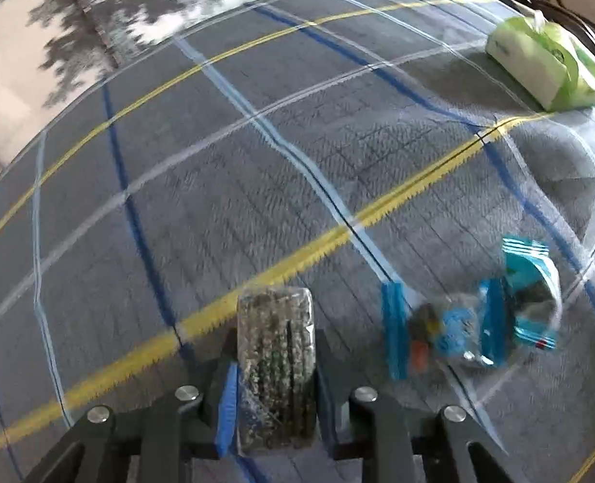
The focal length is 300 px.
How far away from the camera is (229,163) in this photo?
0.178 meters

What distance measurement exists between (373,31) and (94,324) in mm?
342

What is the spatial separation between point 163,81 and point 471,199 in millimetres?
277

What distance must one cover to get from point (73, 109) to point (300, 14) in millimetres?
292

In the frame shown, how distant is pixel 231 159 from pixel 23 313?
20.3 centimetres

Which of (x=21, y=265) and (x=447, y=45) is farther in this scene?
(x=447, y=45)

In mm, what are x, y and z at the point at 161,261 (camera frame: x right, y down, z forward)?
(-77, 11, 155)

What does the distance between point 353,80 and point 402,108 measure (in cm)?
4.5

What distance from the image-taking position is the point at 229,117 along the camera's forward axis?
19.7 centimetres

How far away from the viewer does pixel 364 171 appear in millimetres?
164

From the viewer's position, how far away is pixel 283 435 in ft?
0.278

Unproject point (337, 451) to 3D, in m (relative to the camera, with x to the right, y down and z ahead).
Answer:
(0.011, 0.054, 0.062)

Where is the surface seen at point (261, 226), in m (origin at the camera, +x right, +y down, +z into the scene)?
(-0.019, -0.008, 0.156)

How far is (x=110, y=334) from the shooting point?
140mm

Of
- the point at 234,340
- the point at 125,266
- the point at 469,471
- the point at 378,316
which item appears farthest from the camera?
the point at 125,266

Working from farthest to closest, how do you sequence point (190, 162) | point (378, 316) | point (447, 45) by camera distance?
point (447, 45) > point (190, 162) > point (378, 316)

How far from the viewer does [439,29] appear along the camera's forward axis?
0.238 m

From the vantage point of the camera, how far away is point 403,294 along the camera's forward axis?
133 mm

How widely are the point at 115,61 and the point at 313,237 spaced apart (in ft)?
2.649

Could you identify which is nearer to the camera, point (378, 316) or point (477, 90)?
point (378, 316)

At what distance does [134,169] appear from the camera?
0.190m

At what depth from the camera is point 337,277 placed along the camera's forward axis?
0.140 metres
